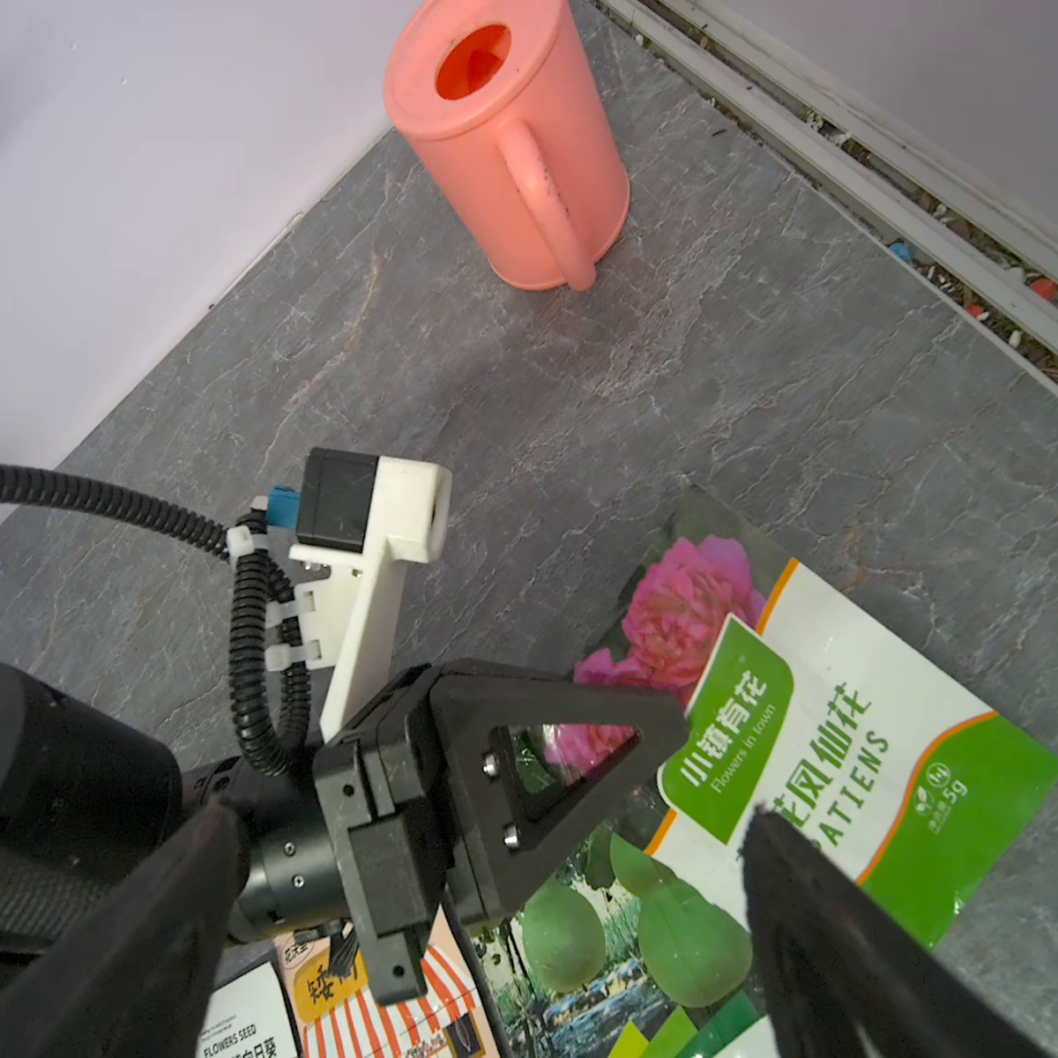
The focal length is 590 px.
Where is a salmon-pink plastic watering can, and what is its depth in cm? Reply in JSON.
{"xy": [492, 100], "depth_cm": 25.3}
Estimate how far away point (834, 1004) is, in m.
0.07
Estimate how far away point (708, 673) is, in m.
0.19
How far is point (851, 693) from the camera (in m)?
0.20
